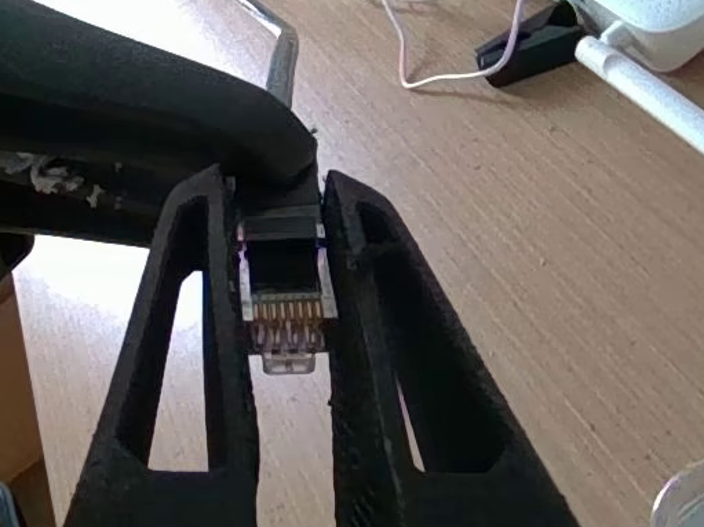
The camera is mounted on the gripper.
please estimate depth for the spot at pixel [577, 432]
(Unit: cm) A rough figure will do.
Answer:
37 cm
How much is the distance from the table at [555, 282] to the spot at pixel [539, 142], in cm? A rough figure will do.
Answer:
8 cm
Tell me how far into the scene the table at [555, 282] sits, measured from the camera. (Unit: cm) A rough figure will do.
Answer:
41 cm
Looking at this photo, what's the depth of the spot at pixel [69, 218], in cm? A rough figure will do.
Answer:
16 cm
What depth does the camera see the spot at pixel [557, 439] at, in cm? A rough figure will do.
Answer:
37 cm
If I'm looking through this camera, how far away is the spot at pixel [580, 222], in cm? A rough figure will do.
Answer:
41 cm
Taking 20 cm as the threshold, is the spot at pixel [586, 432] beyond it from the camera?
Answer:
yes
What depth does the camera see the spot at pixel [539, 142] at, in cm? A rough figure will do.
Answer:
45 cm
